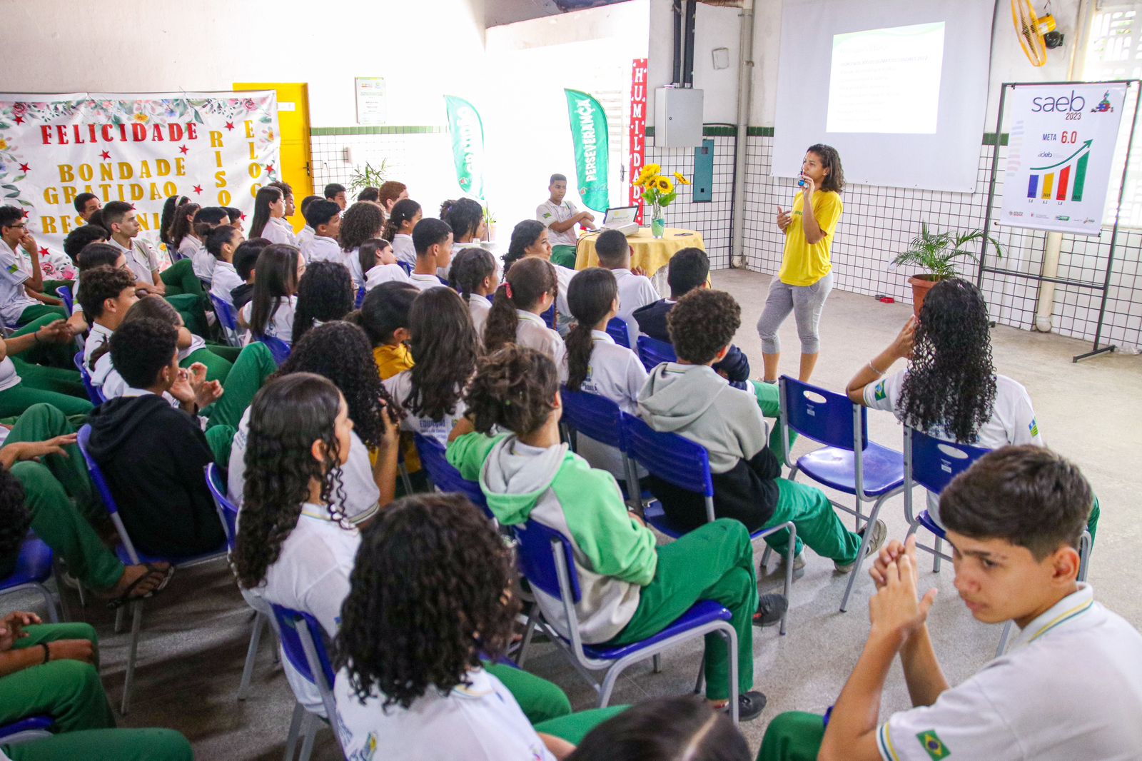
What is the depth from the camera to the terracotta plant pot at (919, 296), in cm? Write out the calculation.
Edges: (939, 278), (916, 316)
Actual size across the line of sight ≈ 35.4 cm
Apparent size = sqrt((939 - 916)^2 + (316 - 278)^2) = 44 px
Focal length ≈ 840 px
Distance from the camera = focal length * actual size / apparent size = 840 * 35.4 / 44 = 675.8 cm
